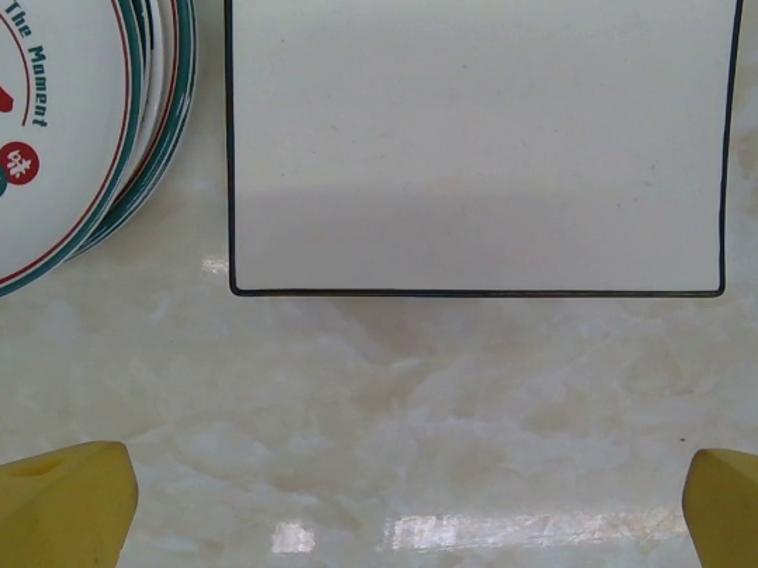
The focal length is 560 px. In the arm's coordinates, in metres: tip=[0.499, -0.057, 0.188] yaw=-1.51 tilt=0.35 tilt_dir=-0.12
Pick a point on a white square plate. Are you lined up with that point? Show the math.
White square plate: at (478, 113)
Going straight down, the gripper lands at: (385, 305)
Offset right in the image ≈ 0.042 m
Offset up in the image ≈ 0.088 m
Image right, in the arm's axes = (cos(yaw), sin(yaw)) = (cos(-1.51), sin(-1.51)) = (0.061, -0.998)
Image up, in the arm's axes = (-sin(yaw), cos(yaw)) = (0.998, 0.061)
Move = offset right × image right + offset up × image up = 0.042 × (0.061, -0.998) + 0.088 × (0.998, 0.061) = (0.090, -0.037) m
Goal = tip + move = (0.499, -0.057) + (0.090, -0.037) = (0.589, -0.094) m
Distance to move = √(0.090² + (-0.037)²) = 0.097 m
Lined up (within 0.02 m)? 0.097 ≥ 0.02, so no
